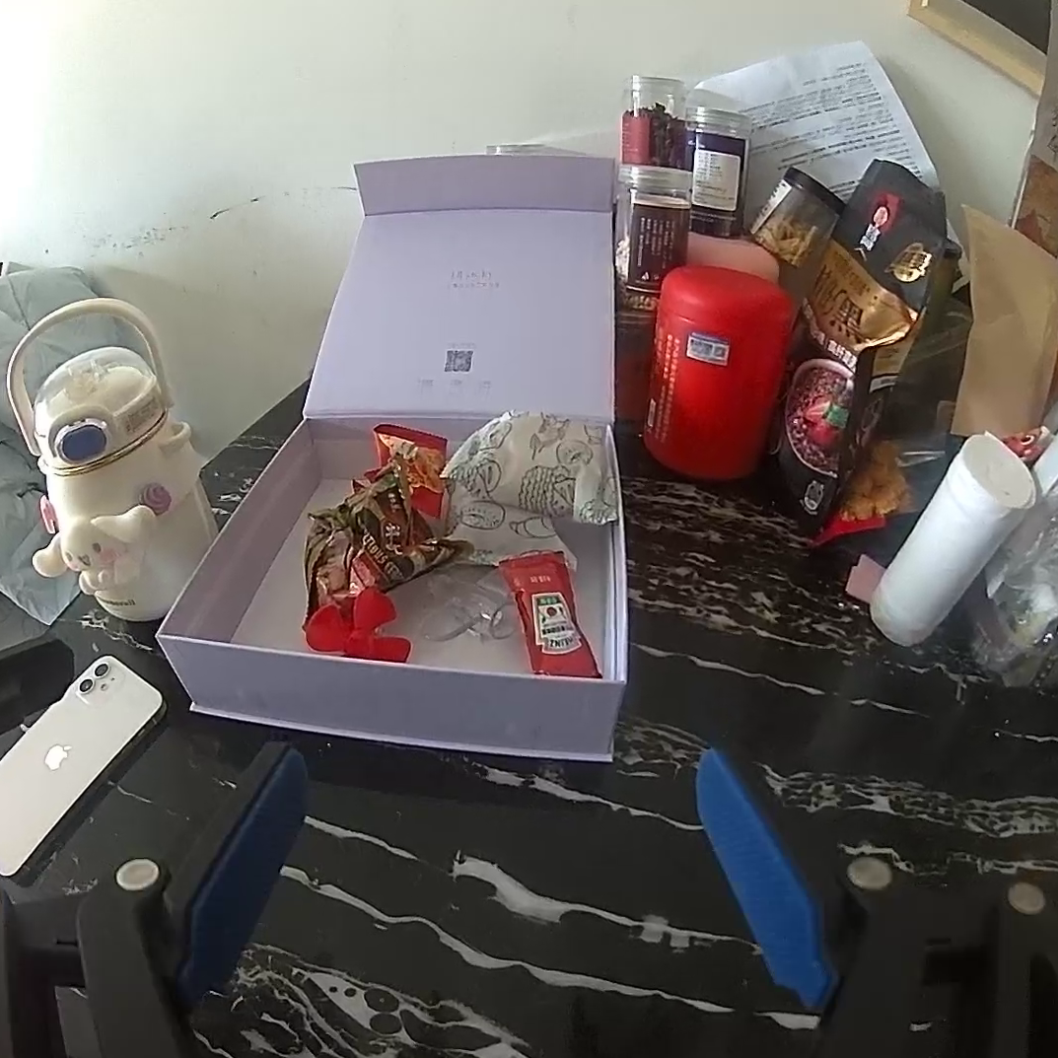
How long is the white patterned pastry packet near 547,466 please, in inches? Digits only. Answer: 3.8
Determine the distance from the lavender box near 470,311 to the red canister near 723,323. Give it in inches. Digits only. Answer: 7.4
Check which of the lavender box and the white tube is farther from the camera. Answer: lavender box
